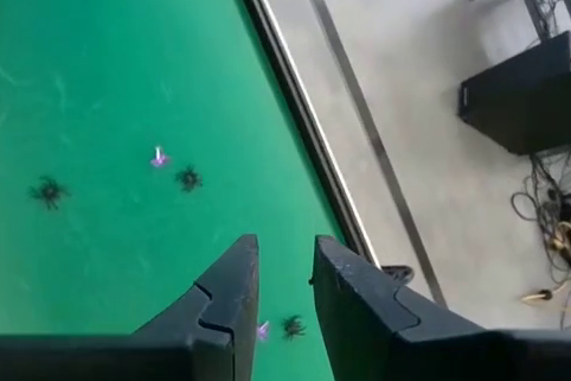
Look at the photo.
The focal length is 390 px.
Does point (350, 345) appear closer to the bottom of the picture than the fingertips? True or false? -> true
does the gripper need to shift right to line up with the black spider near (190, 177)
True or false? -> false
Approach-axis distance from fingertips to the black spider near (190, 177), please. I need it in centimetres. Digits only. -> 32.8
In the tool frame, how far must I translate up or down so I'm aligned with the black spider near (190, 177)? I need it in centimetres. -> down: 8.6
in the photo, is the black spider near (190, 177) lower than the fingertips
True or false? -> false
